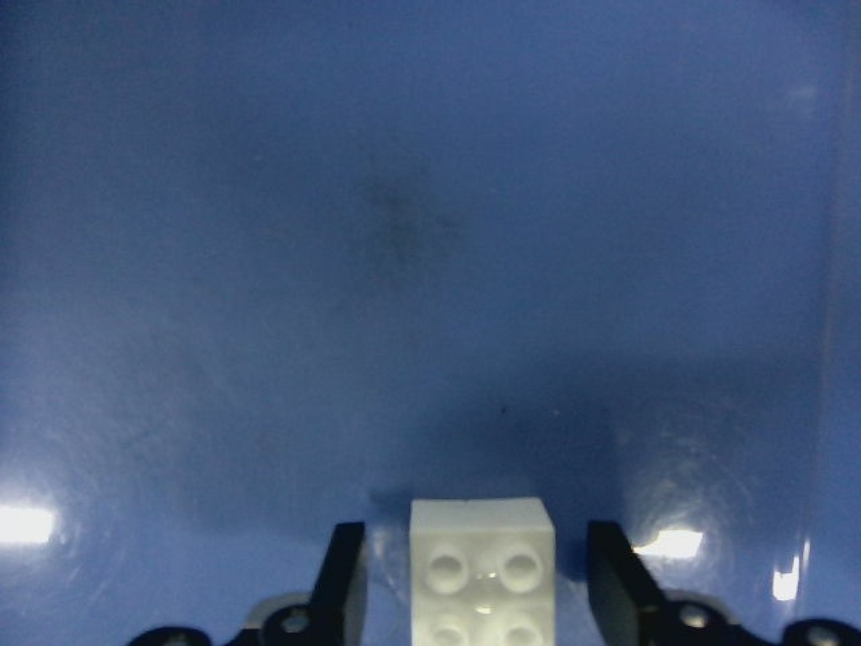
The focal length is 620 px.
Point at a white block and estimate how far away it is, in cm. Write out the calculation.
Position in the image: (482, 555)
Endpoints: (412, 571), (553, 571)
Size in the image = 553 - 412 = 141 px
True size ≈ 3.5 cm
Depth = focal length · true size / size in the image = 620 · 3.5 / 141 = 15.4 cm
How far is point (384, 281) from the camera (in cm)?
16.8
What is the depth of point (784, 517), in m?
0.169
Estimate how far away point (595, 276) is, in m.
0.166
